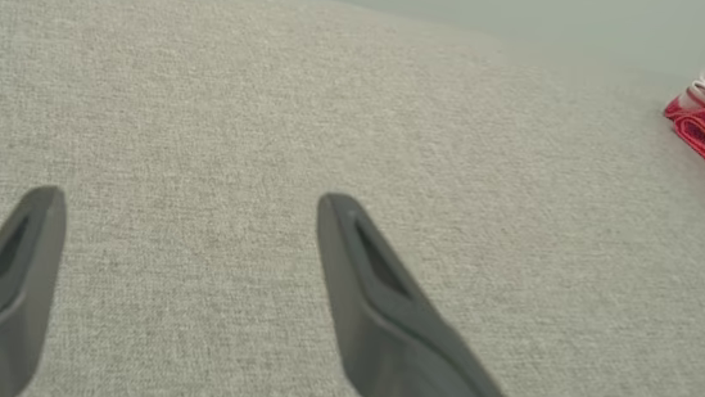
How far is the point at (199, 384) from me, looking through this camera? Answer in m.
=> That's 0.18 meters.
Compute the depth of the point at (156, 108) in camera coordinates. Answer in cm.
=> Close to 25 centimeters.
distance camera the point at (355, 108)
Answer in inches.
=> Approximately 12 inches.
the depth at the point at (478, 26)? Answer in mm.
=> I'd say 896 millimeters.
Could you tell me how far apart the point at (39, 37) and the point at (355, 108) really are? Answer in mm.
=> It comes to 153 millimeters.
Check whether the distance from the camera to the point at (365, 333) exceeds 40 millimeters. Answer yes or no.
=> yes
